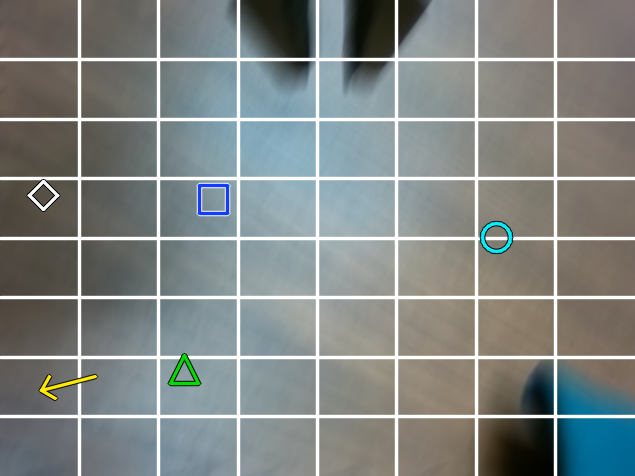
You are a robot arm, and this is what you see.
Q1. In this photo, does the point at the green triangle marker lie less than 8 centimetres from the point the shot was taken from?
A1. no

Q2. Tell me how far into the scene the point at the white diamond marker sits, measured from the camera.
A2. 16.1 centimetres

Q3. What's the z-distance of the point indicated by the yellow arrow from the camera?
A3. 14.3 centimetres

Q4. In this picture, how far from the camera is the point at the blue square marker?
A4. 18.2 centimetres

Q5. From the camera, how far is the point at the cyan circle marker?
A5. 22.7 centimetres

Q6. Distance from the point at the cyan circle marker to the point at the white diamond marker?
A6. 17.4 centimetres

